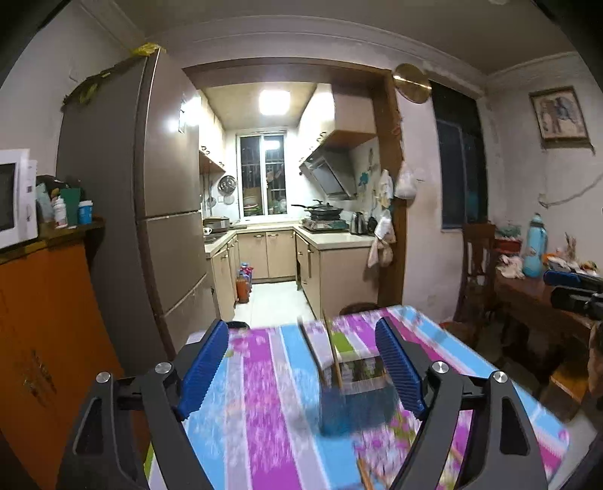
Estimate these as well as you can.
### Looking at this photo, what's the depth of the spot at pixel (244, 283)?
(A) 2.65 metres (B) 1.30 metres
A

### I'd like the distance from the camera to the spot at pixel (435, 253).
(A) 1.59 metres (B) 3.24 metres (C) 0.78 metres (D) 0.38 metres
A

### Camera-to-spot at pixel (196, 296) range?
(A) 2.23 metres (B) 1.02 metres (C) 0.47 metres
B

### depth from camera for the spot at pixel (436, 254)
(A) 3.41 metres (B) 1.59 metres
B

### What's the 3D distance the spot at pixel (334, 365) to the spot at pixel (196, 296)?
(A) 1.54 metres (B) 0.88 metres
B

